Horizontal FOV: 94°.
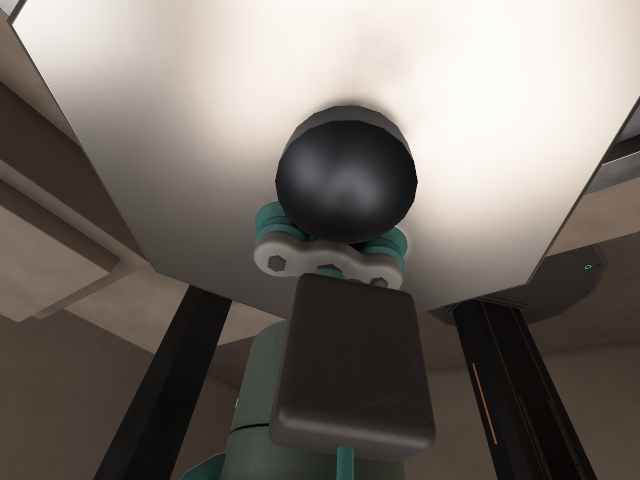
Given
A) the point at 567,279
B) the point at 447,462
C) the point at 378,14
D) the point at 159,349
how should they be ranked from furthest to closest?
the point at 447,462, the point at 567,279, the point at 159,349, the point at 378,14

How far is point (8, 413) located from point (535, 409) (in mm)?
2260

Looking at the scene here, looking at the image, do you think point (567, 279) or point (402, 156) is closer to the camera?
point (402, 156)

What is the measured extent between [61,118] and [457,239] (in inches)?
20.01

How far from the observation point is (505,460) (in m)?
0.73

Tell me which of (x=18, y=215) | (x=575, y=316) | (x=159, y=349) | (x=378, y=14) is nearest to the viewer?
(x=378, y=14)

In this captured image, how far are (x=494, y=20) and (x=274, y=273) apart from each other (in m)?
0.12

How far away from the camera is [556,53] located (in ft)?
0.32

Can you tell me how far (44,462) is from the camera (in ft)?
4.99

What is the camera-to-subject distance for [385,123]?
107mm

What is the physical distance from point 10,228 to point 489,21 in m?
0.53

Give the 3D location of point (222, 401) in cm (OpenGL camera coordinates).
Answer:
(-81.8, -135.4, -250.2)

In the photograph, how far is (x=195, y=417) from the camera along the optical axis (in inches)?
89.03

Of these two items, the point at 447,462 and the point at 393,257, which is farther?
the point at 447,462

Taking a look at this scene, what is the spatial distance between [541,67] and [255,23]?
9.6 cm

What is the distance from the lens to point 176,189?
0.14m

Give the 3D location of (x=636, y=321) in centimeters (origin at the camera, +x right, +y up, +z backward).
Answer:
(157.9, -40.7, -148.9)

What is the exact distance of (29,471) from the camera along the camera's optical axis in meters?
1.47

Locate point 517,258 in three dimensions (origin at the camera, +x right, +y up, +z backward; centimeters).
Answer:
(10.3, -1.0, -15.5)

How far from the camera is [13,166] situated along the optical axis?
0.35 m

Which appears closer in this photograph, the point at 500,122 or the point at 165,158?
the point at 500,122

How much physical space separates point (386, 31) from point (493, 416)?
99.3 cm

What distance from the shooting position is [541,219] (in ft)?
0.45
